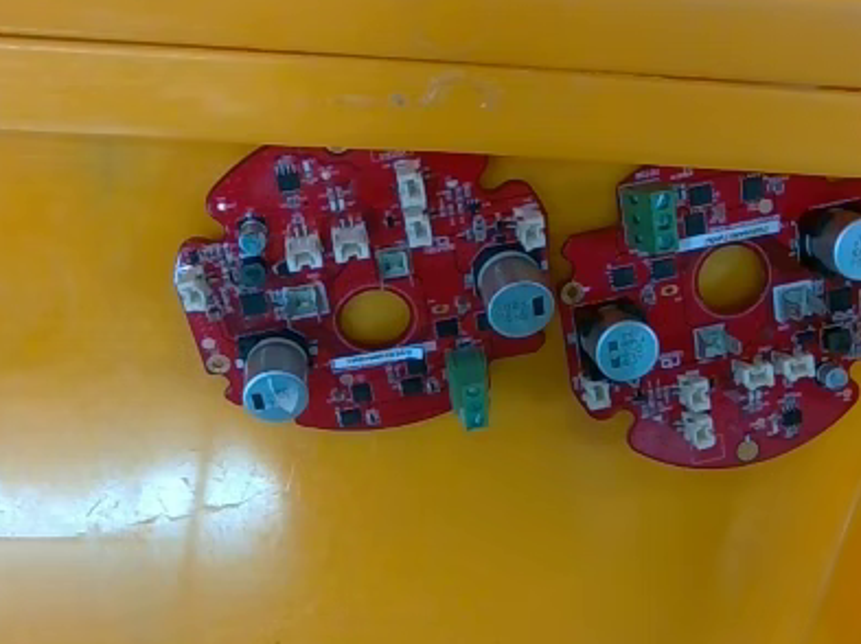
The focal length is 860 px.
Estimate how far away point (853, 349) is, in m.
0.230
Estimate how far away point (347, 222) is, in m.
0.204
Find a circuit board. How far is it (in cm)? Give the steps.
Location: (292, 244)
Opposite edges: (175, 283), (552, 296)
Size in pixels = sqrt((552 - 175)**2 + (296 - 283)**2) = 377 px
True size ~ 9.0 cm
Distance = focal length * true size / size in pixels = 860 * 9.0 / 377 = 20.5 cm
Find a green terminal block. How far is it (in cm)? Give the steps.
Location: (467, 375)
Opposite edges: (467, 347), (467, 430)
Size in pixels = 430 - 347 = 83 px
True size ~ 2.2 cm
Distance = focal length * true size / size in pixels = 860 * 2.2 / 83 = 22.8 cm
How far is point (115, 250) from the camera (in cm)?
21.5
